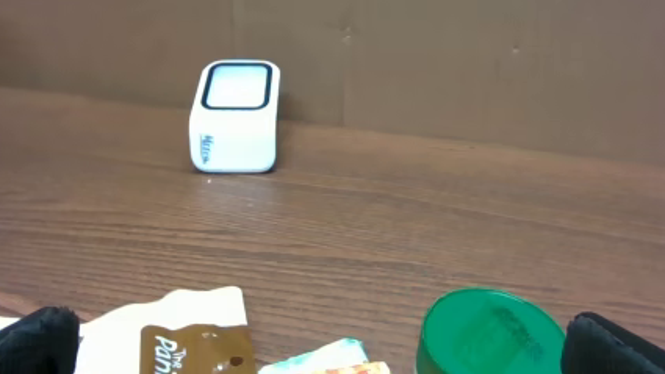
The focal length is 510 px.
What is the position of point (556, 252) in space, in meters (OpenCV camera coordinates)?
(0.185, 0.054, 0.427)

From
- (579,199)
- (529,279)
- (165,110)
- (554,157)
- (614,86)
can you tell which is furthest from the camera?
(165,110)

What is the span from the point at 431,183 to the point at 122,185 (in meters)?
0.315

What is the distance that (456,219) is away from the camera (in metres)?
0.470

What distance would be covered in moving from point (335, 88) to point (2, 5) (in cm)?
52.8

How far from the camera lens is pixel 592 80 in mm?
549

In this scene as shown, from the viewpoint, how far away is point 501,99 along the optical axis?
587mm

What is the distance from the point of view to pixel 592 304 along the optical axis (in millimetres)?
376

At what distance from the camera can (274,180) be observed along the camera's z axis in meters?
0.525

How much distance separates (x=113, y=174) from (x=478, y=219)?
373 millimetres

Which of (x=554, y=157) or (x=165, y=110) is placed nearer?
(x=554, y=157)

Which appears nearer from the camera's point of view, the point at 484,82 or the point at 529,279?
the point at 529,279

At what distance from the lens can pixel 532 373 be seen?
0.217m

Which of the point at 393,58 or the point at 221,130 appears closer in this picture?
the point at 221,130

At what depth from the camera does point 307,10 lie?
1.967ft

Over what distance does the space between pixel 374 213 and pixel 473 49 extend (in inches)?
9.29

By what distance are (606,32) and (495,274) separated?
12.00 inches

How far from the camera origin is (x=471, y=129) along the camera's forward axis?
2.013ft

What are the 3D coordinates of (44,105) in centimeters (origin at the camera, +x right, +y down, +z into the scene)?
(-41.0, -11.6, 70.5)

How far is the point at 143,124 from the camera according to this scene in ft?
2.127

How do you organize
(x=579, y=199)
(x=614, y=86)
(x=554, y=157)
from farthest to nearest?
(x=554, y=157), (x=614, y=86), (x=579, y=199)

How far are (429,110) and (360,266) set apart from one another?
27.9cm

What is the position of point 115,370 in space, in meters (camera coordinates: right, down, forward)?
(-0.119, 0.099, 0.281)
